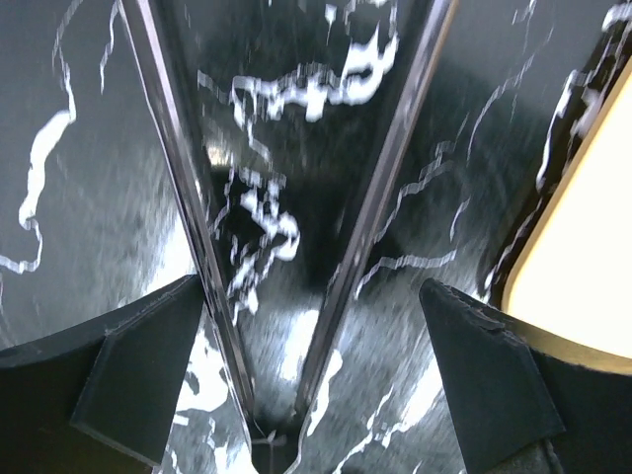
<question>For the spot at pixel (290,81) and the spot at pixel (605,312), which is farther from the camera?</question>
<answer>The spot at pixel (605,312).</answer>
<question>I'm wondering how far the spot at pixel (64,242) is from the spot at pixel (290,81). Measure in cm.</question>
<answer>11cm.</answer>
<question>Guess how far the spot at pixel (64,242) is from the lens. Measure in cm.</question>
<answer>16cm.</answer>
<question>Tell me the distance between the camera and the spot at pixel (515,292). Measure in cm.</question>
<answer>16cm.</answer>
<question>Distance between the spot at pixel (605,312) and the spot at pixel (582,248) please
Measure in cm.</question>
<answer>3cm.</answer>
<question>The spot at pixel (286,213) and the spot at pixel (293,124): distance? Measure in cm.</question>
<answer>3cm.</answer>
